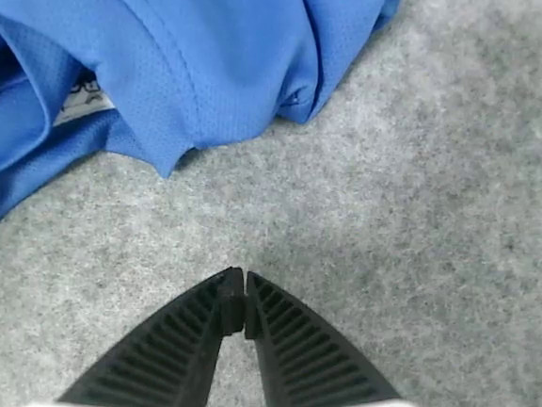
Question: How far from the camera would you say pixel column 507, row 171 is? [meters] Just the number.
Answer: 0.136

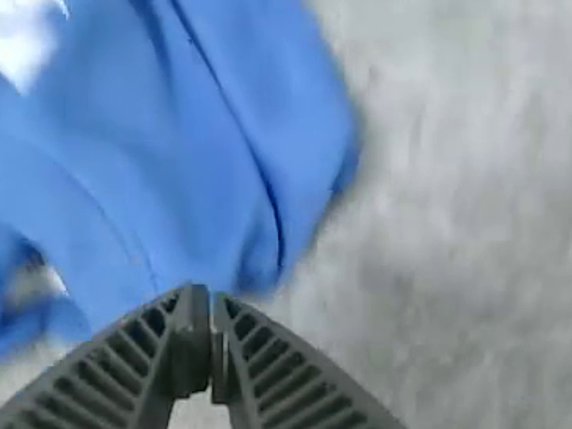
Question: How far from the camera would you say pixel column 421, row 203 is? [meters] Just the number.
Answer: 0.215

